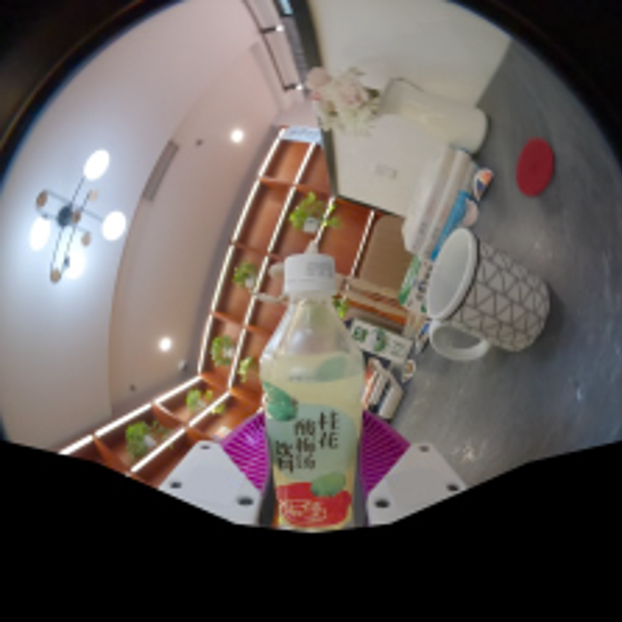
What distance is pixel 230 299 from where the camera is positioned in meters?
2.737

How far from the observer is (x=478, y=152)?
30.5 cm

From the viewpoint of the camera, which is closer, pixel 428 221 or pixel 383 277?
pixel 428 221

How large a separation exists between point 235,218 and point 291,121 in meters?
1.424

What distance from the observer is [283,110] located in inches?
89.34

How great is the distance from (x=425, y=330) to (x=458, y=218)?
0.218 metres

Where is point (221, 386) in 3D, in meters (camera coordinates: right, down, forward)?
(-1.087, 0.914, 2.731)

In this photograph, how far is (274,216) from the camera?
8.489ft

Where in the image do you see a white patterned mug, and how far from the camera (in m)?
(492,285), 0.131 m

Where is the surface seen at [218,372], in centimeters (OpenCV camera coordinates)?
(-116.7, 77.6, 287.1)

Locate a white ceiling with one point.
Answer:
[140, 126]

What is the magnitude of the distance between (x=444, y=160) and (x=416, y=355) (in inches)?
14.50

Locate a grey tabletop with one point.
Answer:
(531, 210)

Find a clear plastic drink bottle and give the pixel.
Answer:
[311, 377]

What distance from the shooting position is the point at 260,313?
270.4 cm

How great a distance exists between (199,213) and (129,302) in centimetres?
105.4

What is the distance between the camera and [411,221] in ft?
1.495

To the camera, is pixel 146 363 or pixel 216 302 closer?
pixel 146 363

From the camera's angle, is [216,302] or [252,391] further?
[252,391]

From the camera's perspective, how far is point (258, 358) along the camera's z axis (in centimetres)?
277.5

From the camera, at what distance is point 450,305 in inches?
5.82
